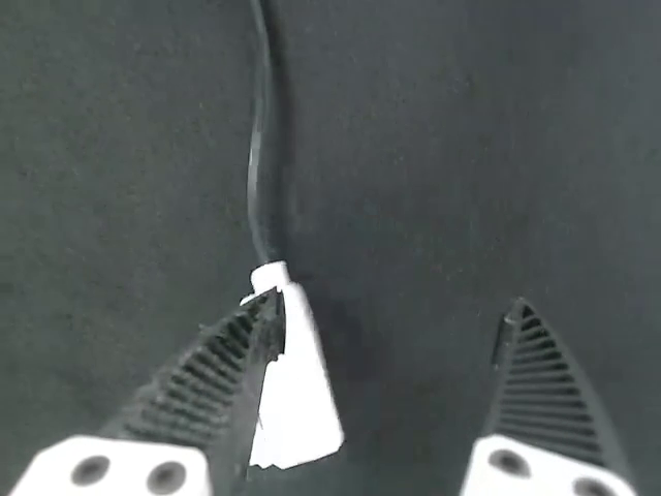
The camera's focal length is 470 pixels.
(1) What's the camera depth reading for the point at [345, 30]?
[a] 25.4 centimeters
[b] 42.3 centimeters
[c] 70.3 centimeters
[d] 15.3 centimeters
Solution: d
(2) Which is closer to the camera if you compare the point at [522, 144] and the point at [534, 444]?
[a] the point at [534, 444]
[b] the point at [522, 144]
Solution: a
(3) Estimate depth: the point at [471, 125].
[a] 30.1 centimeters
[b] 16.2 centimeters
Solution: b
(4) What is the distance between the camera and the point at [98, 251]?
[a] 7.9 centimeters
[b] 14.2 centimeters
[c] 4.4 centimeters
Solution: b
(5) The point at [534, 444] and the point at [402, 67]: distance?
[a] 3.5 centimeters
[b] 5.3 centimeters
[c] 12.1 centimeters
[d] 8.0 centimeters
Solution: c
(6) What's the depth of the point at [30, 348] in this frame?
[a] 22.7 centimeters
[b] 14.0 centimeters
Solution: b
